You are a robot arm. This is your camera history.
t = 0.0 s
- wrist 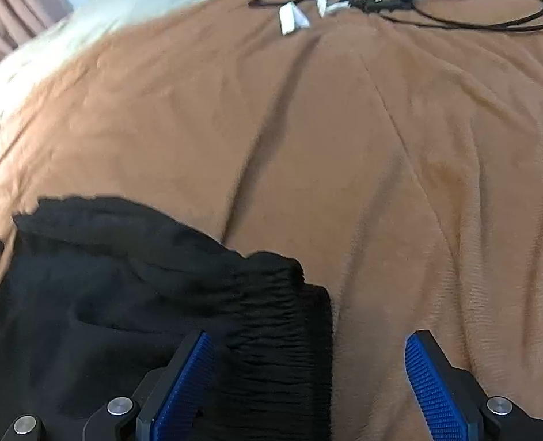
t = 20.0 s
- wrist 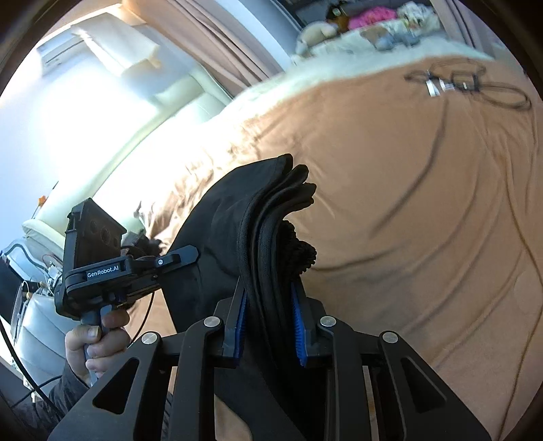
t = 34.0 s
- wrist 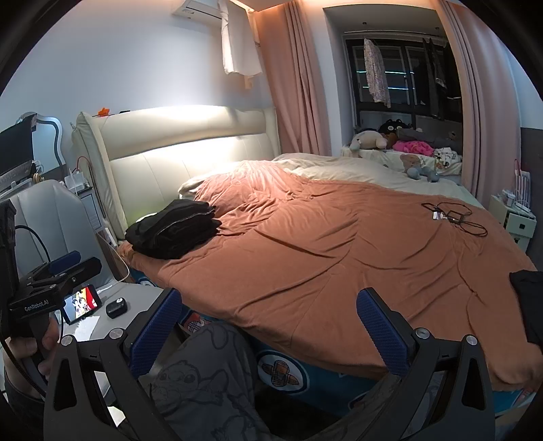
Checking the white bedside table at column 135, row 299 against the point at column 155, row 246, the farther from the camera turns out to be the point at column 155, row 246.
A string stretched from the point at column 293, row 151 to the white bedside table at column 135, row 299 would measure 184 centimetres.
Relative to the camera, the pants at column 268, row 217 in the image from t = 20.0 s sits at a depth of 10 centimetres.
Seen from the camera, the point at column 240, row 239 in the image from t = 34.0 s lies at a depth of 74 centimetres.
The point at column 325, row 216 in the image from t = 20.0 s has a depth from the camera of 31 centimetres.
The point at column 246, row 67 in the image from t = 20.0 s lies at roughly 127 centimetres from the camera.
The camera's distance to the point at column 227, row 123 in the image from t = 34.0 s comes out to 143 centimetres.
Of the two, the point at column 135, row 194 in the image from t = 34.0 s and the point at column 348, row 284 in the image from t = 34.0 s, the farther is the point at column 135, row 194 in the image from t = 34.0 s.
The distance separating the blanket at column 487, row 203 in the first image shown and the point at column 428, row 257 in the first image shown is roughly 5 centimetres.
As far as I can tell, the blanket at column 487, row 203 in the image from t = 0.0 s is 17 centimetres from the camera.
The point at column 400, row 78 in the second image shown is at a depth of 37 centimetres.
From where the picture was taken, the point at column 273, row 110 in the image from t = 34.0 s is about 184 centimetres away.
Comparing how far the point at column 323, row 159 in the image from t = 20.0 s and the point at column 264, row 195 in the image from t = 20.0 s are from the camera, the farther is the point at column 323, row 159 in the image from t = 20.0 s.
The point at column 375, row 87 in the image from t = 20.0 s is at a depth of 41 centimetres.
